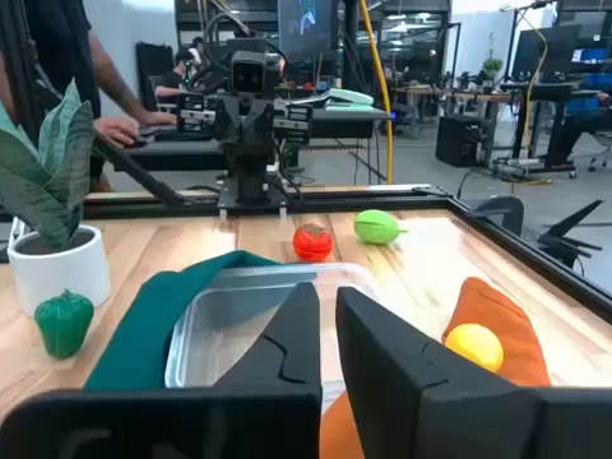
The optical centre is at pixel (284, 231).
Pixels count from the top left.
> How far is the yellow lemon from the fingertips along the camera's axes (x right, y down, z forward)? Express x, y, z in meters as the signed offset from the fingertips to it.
(0.148, 0.069, 0.230)
